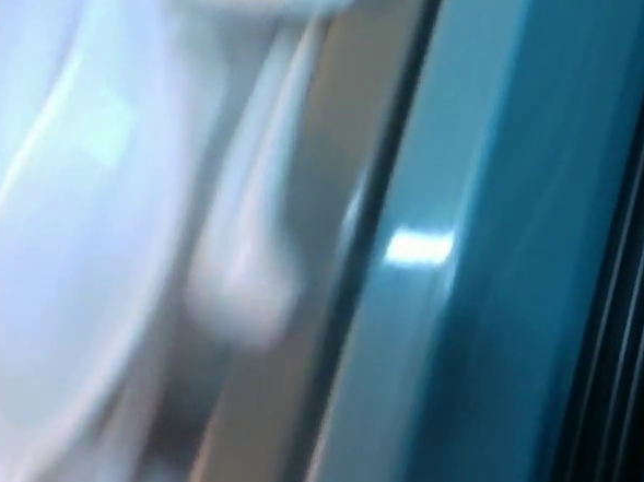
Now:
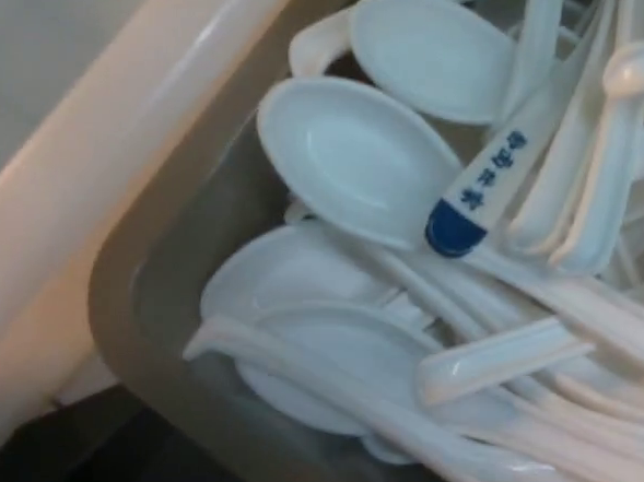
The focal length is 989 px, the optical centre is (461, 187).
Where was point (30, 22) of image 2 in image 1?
out of view
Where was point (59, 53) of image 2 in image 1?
out of view
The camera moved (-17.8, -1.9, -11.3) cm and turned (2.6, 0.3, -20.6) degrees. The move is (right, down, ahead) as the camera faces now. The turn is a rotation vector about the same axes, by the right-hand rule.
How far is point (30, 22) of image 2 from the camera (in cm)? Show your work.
In image 1: out of view, so can't triangulate
Estimated depth ≈ 28.9 cm
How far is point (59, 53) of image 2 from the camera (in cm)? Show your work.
In image 1: out of view, so can't triangulate
Estimated depth ≈ 28.7 cm
